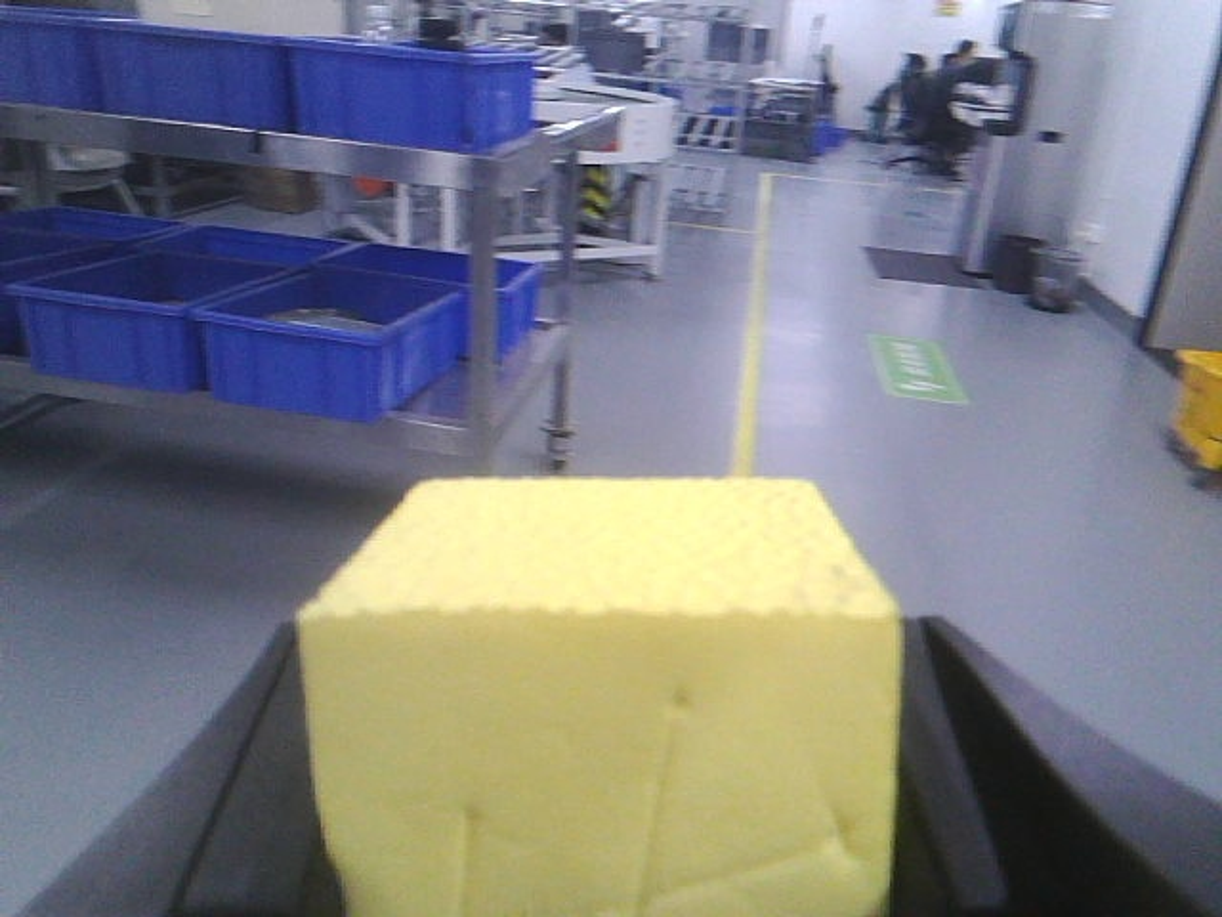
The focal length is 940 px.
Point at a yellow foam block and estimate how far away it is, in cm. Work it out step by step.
Location: (602, 709)
Edge pixels: (304, 697), (900, 697)
Apparent span = 900 - 304 = 596 px
Real span ~ 4.9 cm
Depth = focal length * real span / apparent span = 940 * 4.9 / 596 = 7.7 cm
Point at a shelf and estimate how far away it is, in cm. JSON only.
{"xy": [478, 268], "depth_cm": 170.2}
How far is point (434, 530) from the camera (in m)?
0.09
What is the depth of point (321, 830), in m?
0.08
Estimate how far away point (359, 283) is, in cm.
209.1
